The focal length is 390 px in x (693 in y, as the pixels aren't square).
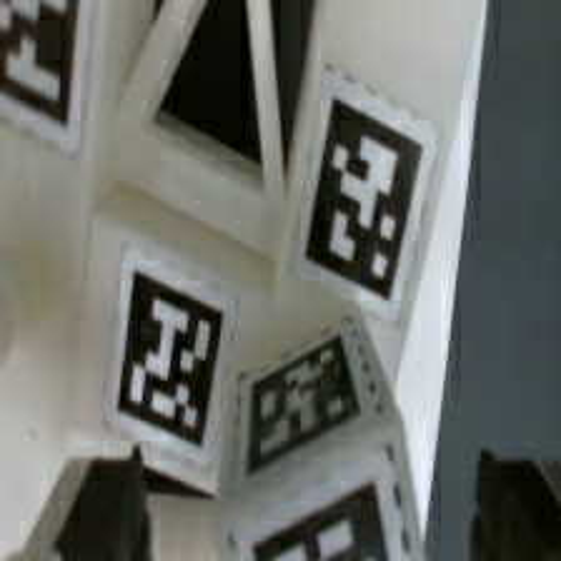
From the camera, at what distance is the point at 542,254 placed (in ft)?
0.634

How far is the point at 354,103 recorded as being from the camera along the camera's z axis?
82mm

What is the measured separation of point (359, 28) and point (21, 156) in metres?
0.072

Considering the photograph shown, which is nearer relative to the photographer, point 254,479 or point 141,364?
point 254,479

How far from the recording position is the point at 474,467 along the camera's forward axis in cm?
21.1

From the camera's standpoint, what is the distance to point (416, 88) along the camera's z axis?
0.082 meters

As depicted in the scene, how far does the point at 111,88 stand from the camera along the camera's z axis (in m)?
0.084

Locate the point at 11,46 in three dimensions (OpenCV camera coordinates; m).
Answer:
(-0.055, -0.026, 0.079)

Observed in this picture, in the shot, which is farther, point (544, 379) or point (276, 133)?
point (544, 379)

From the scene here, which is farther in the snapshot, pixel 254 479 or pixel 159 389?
pixel 159 389

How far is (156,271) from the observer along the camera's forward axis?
8.7 cm

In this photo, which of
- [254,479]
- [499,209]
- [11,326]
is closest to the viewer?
[254,479]

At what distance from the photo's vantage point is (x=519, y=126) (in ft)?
0.600

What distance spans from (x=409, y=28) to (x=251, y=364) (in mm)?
52

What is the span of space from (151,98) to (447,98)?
0.208ft

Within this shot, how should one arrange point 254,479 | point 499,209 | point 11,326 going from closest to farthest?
point 254,479 → point 11,326 → point 499,209

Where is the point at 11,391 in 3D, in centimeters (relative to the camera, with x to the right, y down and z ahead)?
(-6.4, 1.5, 9.2)

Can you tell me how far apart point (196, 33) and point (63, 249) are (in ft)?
0.329

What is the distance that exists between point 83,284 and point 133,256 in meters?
0.012

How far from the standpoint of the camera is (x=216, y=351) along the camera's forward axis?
0.296 ft

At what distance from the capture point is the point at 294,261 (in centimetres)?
8.7

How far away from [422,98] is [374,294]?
0.025 metres

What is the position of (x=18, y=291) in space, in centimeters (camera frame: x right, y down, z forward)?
(-5.7, 0.2, 8.6)
